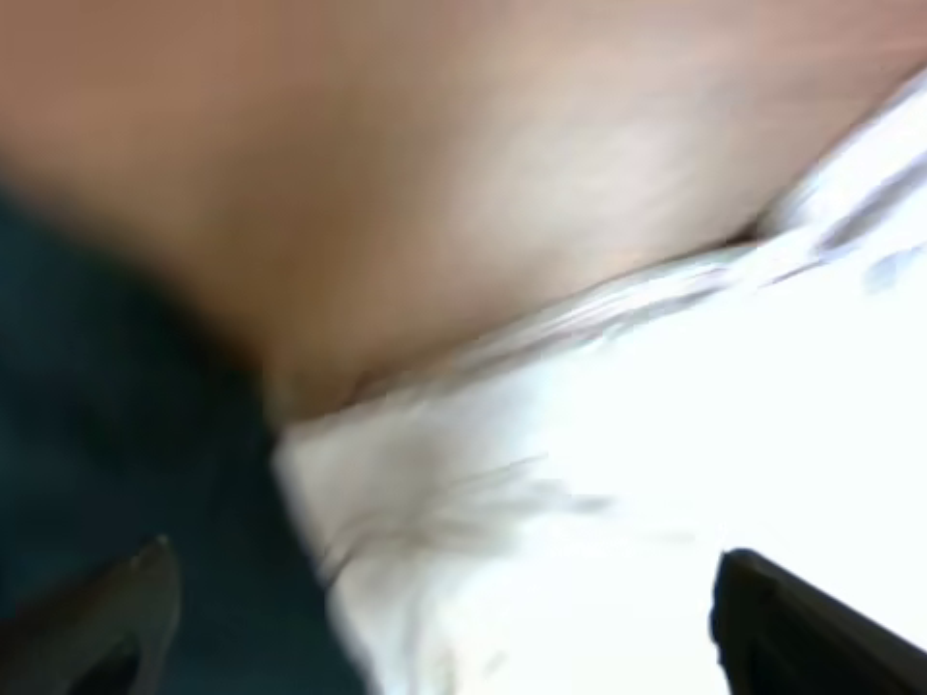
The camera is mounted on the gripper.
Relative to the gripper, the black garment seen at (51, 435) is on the left.
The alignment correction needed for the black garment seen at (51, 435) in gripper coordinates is 15.2 cm to the left and 6.2 cm down.
